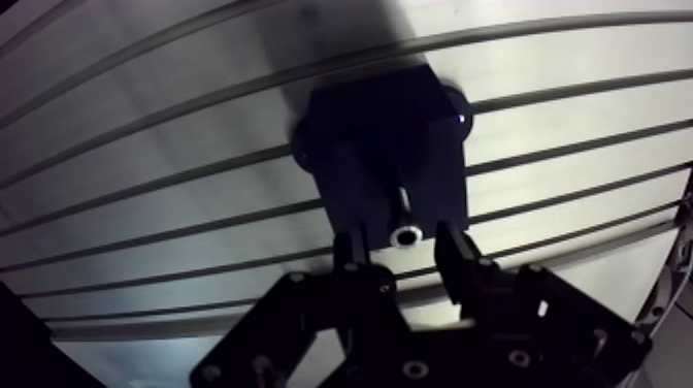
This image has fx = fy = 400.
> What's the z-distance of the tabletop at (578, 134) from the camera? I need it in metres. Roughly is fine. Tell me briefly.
About 0.25 m.
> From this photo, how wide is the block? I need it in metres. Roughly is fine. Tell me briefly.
0.07 m, roughly.
